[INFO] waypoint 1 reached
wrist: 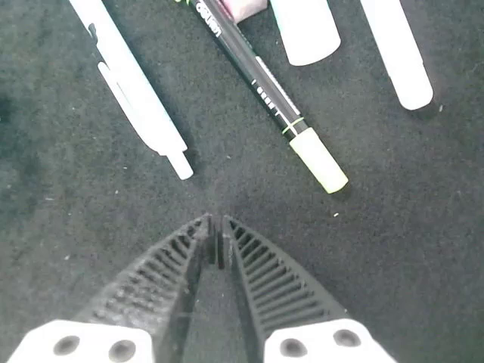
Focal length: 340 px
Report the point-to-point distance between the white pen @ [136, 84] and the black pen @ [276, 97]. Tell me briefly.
Roughly 5.8 centimetres in a straight line.
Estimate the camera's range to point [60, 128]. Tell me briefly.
The depth is 14.7 centimetres.
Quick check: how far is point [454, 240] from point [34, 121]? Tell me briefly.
The distance is about 17.9 centimetres.
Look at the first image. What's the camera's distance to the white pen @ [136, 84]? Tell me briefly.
14.1 centimetres or so.
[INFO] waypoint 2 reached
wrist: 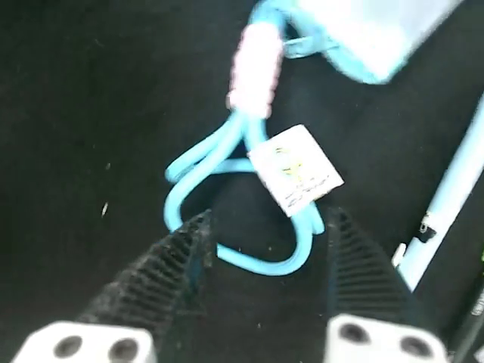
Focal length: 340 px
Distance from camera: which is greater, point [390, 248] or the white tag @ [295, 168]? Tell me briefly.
point [390, 248]
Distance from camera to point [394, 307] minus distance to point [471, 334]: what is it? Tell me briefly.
Depth difference is -8.9 centimetres.
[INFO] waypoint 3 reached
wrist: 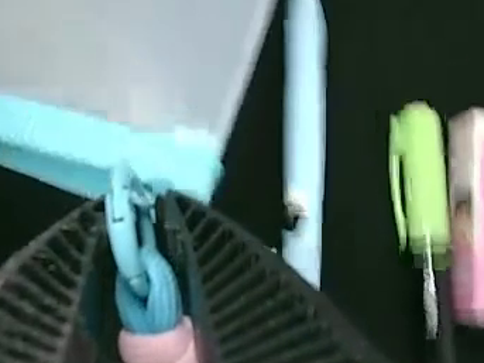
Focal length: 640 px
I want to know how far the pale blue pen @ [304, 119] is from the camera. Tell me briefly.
Close to 20.0 centimetres.
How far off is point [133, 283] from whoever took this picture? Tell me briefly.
Roughly 12.1 centimetres from the viewpoint.
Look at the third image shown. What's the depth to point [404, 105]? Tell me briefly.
21.2 centimetres from the camera.
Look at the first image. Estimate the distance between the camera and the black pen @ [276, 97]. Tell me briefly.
Looks like 13.7 centimetres.
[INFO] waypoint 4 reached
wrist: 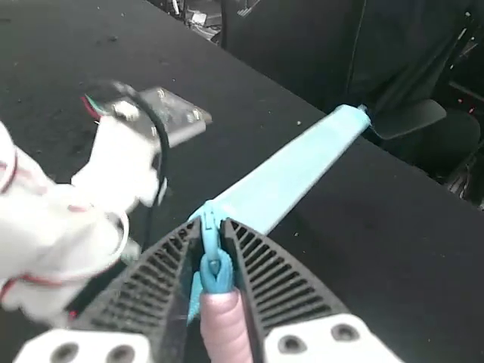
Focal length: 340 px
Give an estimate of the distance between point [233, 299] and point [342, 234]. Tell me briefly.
Just about 23.4 centimetres.
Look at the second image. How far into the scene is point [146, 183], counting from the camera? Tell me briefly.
Roughly 16.0 centimetres.
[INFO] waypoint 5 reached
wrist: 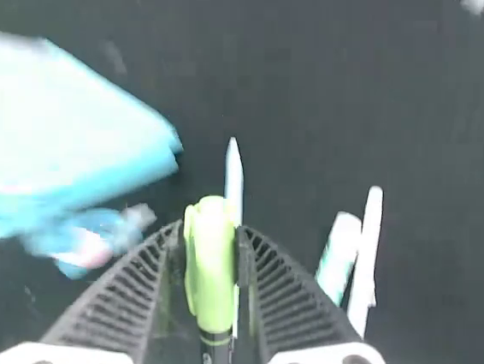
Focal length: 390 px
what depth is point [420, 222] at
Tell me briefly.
Roughly 32.1 centimetres.
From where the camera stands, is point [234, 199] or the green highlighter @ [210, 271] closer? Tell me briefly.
The green highlighter @ [210, 271] is in front.
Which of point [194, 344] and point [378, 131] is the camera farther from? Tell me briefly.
Point [378, 131] is further.
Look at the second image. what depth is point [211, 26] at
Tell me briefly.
Its depth is about 14.4 centimetres.
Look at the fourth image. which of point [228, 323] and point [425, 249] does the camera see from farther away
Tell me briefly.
Point [425, 249].
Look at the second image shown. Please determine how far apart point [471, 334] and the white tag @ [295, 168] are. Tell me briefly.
I get 12.9 centimetres.
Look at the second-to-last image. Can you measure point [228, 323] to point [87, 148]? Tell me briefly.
About 28.6 centimetres.
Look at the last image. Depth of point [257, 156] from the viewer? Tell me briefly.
That's 30.9 centimetres.
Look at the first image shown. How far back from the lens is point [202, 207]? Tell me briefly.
Its depth is about 14.2 centimetres.
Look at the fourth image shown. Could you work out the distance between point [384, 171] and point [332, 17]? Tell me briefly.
Around 27.3 centimetres.
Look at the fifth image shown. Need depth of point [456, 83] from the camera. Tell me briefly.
Roughly 34.5 centimetres from the viewpoint.
